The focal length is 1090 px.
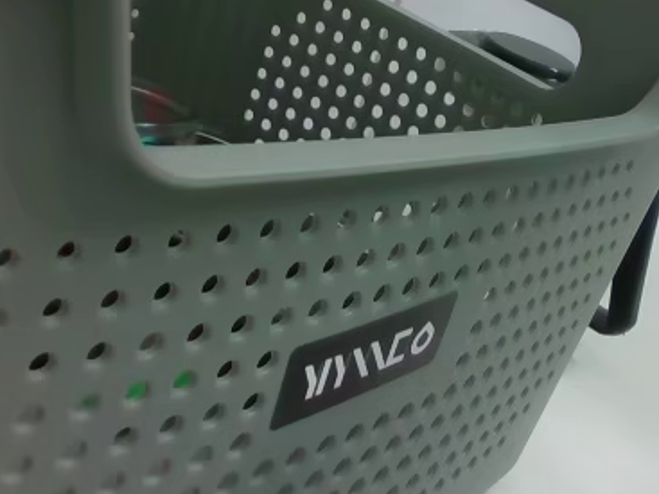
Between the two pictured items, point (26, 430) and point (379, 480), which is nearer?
point (26, 430)

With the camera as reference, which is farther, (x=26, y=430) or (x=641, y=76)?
(x=641, y=76)

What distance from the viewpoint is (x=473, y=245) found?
254 millimetres

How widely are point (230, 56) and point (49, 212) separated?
336 mm

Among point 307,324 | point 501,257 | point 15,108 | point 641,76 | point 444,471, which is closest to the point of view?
point 15,108

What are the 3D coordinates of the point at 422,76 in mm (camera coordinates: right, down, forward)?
(38, -70, 443)

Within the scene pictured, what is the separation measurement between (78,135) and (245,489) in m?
0.106

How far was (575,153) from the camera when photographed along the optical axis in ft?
0.837

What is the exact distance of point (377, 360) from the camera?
248 mm

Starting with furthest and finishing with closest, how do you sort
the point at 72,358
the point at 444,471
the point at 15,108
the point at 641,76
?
the point at 641,76, the point at 444,471, the point at 72,358, the point at 15,108

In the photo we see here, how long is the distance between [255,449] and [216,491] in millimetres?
11

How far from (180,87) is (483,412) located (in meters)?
0.237

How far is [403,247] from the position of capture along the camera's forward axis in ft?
0.757

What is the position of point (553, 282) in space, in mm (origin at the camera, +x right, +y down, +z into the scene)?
(65, 10, 314)

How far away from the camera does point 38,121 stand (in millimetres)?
149

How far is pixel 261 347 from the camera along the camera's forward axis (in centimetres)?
21.2

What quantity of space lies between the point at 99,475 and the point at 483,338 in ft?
0.409

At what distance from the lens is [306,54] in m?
0.472

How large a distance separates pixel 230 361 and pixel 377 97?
264 millimetres

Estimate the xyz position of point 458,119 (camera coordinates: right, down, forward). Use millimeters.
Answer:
(52, -51, 435)

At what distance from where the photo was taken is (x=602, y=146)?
0.264 metres

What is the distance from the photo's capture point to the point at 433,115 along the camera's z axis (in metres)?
0.442
